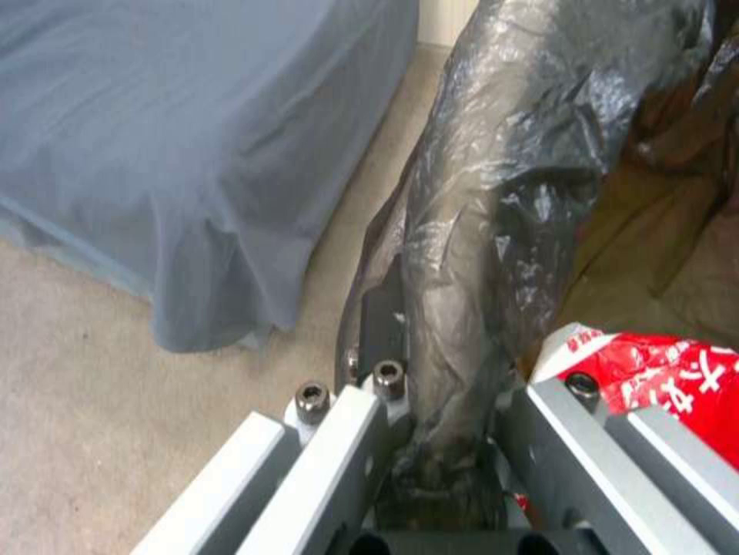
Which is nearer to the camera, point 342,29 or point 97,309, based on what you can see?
point 342,29

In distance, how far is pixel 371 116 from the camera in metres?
0.646

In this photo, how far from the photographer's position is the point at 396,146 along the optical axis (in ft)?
2.653

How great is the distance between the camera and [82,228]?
0.391 metres

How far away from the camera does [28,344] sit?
631 mm

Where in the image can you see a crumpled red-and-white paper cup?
(670,377)

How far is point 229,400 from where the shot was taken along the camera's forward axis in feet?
1.800

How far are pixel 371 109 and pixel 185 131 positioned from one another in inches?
13.61

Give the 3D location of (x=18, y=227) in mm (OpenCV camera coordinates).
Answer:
(-404, -49, 433)

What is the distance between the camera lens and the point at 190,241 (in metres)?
0.360

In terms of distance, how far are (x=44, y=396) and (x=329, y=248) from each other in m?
0.474

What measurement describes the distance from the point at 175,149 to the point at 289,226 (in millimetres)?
143

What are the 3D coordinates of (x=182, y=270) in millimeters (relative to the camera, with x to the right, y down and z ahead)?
(-183, -10, 371)

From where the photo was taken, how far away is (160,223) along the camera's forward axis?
13.88 inches

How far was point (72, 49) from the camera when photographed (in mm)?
459

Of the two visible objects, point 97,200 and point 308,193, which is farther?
point 308,193

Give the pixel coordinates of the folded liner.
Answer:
(493, 192)

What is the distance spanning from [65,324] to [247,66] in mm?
504
